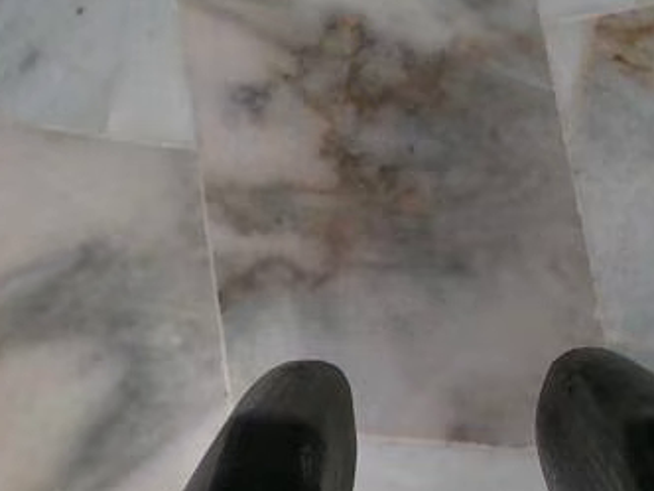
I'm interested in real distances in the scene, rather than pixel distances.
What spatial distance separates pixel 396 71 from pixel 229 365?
300 mm

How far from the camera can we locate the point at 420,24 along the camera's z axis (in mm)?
736

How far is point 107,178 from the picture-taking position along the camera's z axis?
28.39 inches

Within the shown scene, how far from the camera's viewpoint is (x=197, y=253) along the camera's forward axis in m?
0.699

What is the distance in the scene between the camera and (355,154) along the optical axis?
2.332ft

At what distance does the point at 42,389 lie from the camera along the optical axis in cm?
68.5

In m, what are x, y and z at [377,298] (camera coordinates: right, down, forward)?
(0.043, 0.047, 0.680)

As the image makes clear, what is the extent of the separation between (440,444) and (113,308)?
0.993 feet

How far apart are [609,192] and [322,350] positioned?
0.289 meters

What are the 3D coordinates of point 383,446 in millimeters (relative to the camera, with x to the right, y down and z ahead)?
(47, 169, 651)

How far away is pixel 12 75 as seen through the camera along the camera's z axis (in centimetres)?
75.2

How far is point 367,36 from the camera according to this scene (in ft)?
2.415

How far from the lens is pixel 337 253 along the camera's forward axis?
0.692 m

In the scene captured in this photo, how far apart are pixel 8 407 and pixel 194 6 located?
389 millimetres

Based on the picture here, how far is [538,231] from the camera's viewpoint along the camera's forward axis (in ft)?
2.252

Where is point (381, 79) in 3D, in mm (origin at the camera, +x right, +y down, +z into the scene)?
(49, -146, 726)

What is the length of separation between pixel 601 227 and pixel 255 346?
31.9cm

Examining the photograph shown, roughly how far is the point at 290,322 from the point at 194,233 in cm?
11.5
